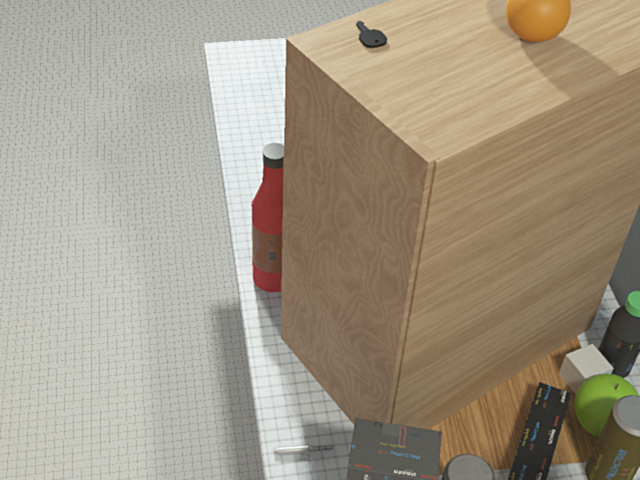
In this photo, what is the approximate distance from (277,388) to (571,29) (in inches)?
22.00

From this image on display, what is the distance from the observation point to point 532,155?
2.907ft

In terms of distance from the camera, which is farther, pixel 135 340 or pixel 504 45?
pixel 135 340

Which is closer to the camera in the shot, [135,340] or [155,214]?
[135,340]

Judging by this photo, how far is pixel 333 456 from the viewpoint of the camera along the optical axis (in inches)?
44.46

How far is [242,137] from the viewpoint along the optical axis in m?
1.53

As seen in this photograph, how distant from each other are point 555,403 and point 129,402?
113.6cm

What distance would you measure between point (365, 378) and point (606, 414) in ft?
0.96

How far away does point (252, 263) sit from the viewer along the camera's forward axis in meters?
1.29

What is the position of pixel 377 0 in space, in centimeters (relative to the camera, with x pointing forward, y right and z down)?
(317.3, 19.3, -80.2)

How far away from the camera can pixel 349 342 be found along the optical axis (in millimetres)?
1073

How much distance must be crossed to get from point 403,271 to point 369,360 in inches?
7.05

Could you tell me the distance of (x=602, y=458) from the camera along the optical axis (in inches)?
42.19

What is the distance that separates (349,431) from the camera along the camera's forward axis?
1154 mm

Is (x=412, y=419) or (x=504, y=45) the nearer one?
(x=504, y=45)

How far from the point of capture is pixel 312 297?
1109mm

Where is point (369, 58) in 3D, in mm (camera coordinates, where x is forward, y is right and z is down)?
(895, 47, -171)
